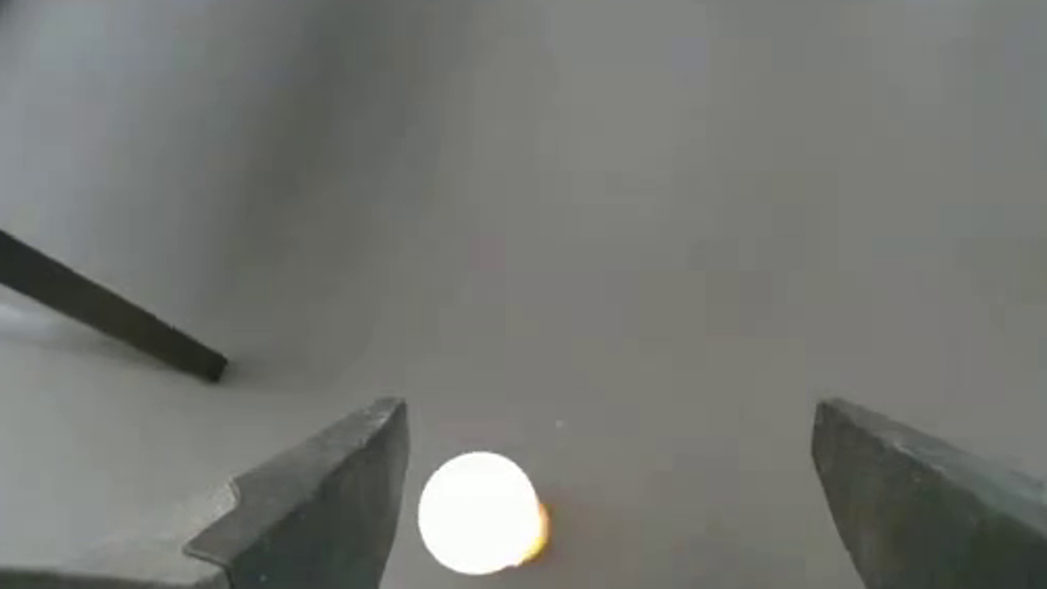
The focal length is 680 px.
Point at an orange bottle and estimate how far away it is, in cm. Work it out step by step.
Position in the image: (477, 513)
Endpoints: (461, 454), (499, 571)
Apparent span = √((499 - 461)² + (571 - 454)²) = 123 px
Physical span ≈ 2.8 cm
Distance = focal length · physical span / apparent span = 680 · 2.8 / 123 = 15.5 cm
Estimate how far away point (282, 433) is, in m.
0.230
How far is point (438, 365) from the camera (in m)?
0.233
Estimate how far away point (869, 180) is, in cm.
24.0
